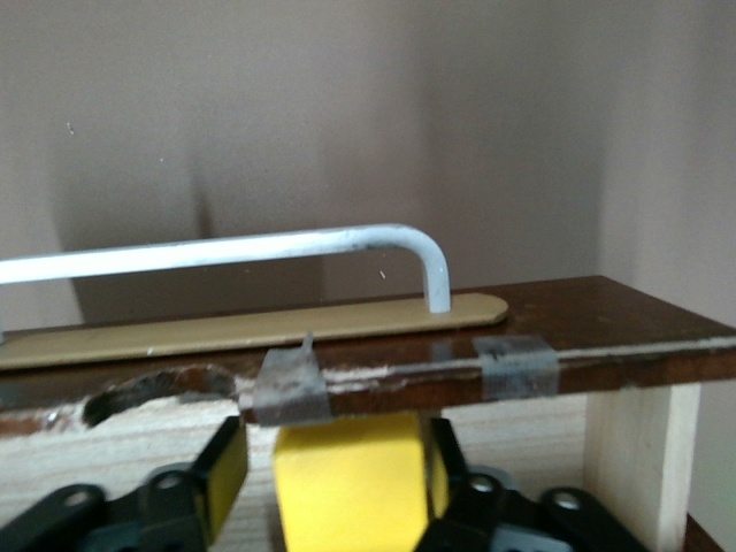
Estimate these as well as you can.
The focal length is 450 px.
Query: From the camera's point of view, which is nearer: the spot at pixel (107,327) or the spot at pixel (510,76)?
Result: the spot at pixel (107,327)
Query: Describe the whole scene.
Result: Two black gripper fingers sit on either side of a yellow block at the bottom of the view. Above it is a worn dark brown board with pieces of tape on its edge, topped by a tan strip with a silver bar-shaped handle. Pale wood supports the board, and a plain greyish wall is behind it.
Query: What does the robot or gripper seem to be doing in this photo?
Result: The gripper seems to be grasping or positioning a yellow block beneath the edge of a brown board.
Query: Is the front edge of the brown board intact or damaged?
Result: It is damaged, with chipped and broken patches along the edge.
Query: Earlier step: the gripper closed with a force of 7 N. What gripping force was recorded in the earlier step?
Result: 7 N
